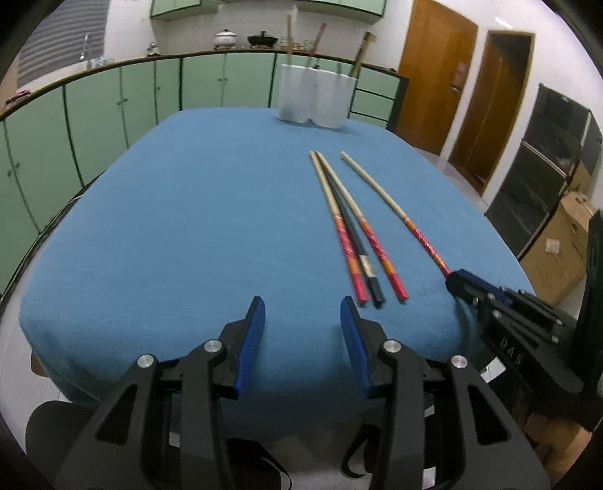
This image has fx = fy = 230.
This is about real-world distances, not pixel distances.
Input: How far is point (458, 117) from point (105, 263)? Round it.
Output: 328 cm
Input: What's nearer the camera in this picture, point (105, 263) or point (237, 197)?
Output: point (105, 263)
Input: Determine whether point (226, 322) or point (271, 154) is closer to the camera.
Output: point (226, 322)
